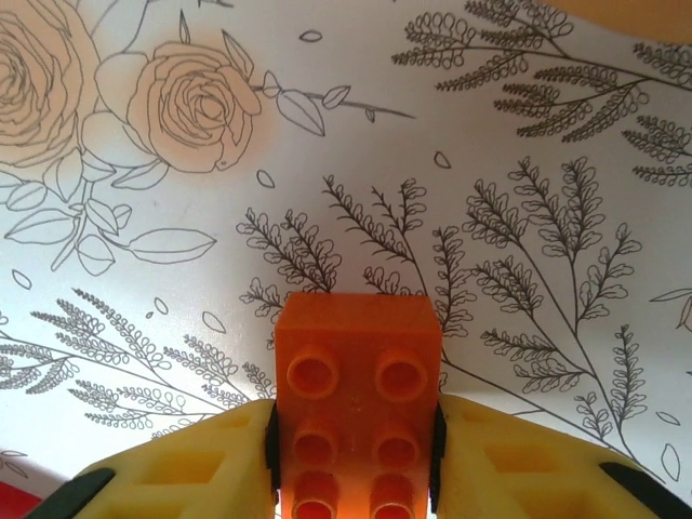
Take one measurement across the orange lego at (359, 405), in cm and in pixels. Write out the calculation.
True span ~ 3.2 cm
Edge pixels: (278, 405), (438, 405)
Span in pixels = 438 - 278 = 160 px
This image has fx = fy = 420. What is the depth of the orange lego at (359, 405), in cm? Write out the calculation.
Distance = focal length * true span / span in pixels = 420 * 3.2 / 160 = 8.4 cm
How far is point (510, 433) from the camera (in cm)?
7.3
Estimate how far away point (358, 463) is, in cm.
8.6
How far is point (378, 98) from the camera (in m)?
0.09
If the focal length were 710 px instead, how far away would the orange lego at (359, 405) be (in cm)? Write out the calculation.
Distance = focal length * true span / span in pixels = 710 * 3.2 / 160 = 14.2 cm
